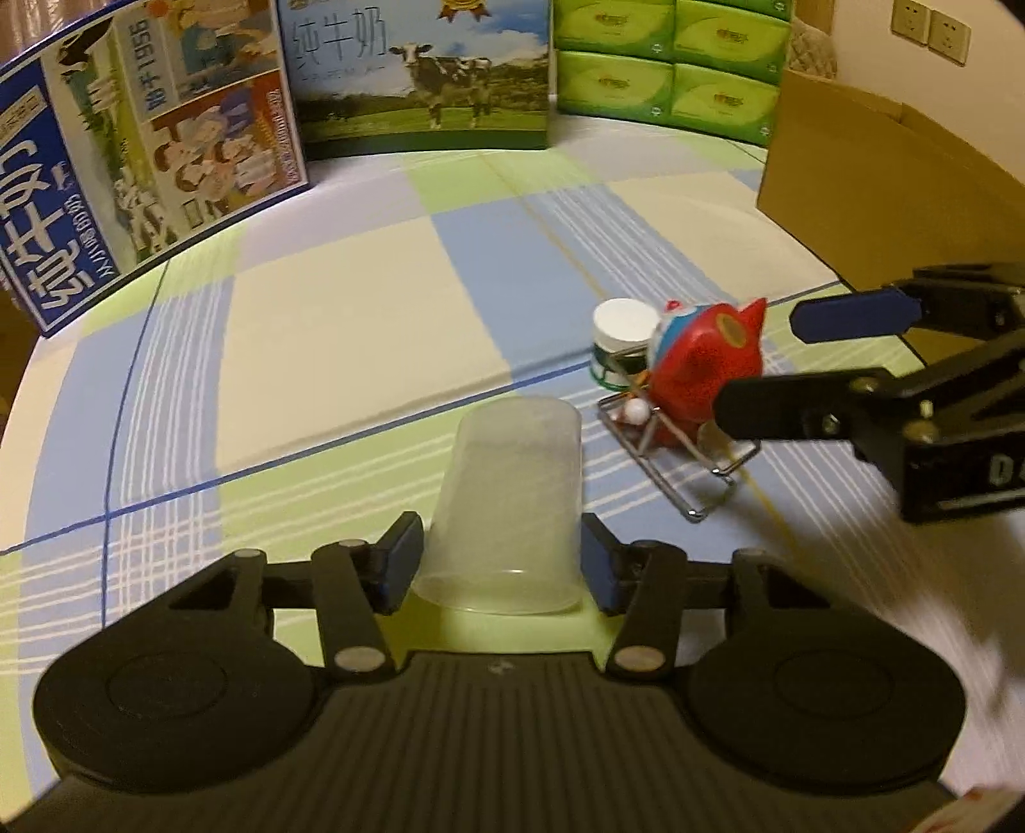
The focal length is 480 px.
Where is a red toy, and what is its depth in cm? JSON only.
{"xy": [717, 345], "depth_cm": 14.7}
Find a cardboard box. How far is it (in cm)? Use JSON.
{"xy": [866, 181], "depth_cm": 22.0}
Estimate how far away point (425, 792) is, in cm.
3.8
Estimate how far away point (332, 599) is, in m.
0.079
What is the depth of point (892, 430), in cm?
7.8
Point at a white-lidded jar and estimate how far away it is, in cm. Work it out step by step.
Position in the image: (624, 322)
Edges: (607, 388), (631, 298)
Span in pixels = √((631 - 607)² + (388 - 298)²) = 93 px
Actual span ≈ 4.3 cm
Distance from the camera = focal length × actual span / span in pixels = 480 × 4.3 / 93 = 22.2 cm
